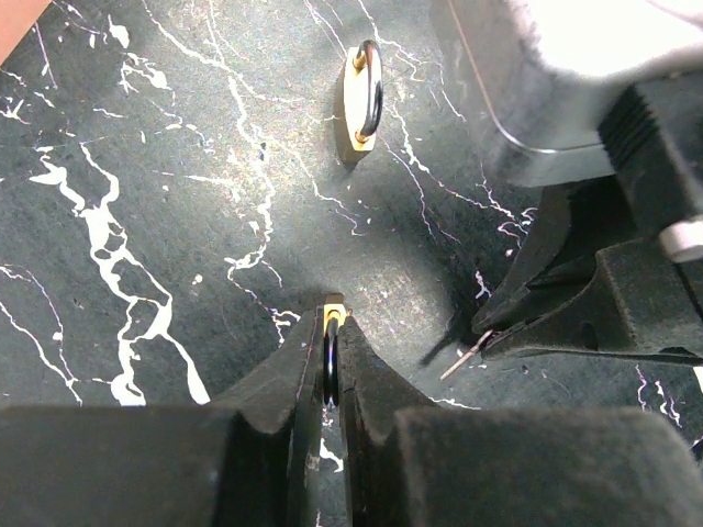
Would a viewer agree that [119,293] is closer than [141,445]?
No

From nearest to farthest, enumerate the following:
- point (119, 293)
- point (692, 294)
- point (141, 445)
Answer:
point (141, 445)
point (692, 294)
point (119, 293)

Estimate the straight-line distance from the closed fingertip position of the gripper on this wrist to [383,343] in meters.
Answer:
0.067

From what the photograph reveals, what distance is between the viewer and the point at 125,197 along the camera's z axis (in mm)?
189

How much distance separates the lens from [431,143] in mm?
207

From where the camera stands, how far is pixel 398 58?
203 millimetres

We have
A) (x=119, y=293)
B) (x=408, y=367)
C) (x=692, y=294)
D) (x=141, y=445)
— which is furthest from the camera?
(x=408, y=367)

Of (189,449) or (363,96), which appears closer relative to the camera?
(189,449)

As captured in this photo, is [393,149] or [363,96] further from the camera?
[393,149]

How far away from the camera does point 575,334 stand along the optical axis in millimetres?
138

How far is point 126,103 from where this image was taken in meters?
0.187

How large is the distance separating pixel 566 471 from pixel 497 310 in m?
0.162

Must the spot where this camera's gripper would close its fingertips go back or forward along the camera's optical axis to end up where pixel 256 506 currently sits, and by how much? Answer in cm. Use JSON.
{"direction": "back", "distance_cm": 9.9}

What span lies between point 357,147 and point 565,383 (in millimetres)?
150

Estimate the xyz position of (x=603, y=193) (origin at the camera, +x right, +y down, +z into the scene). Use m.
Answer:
(0.071, -0.020, 0.136)

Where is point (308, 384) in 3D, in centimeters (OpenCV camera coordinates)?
(-0.8, 2.3, 8.9)

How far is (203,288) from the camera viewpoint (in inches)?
7.73

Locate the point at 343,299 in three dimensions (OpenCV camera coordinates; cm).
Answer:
(-0.4, 1.5, 20.6)

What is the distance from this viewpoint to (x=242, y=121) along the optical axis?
0.194 meters

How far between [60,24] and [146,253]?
0.310ft

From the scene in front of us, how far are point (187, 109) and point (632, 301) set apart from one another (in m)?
0.170

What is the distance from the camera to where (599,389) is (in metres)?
0.229

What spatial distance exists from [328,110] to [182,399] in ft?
0.448

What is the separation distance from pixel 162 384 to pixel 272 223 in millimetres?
82

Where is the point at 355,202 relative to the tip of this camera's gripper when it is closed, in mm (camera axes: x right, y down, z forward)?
(8, -45, 55)

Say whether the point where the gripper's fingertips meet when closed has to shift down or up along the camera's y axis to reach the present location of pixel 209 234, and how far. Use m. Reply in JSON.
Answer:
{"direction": "up", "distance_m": 0.031}

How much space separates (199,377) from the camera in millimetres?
198
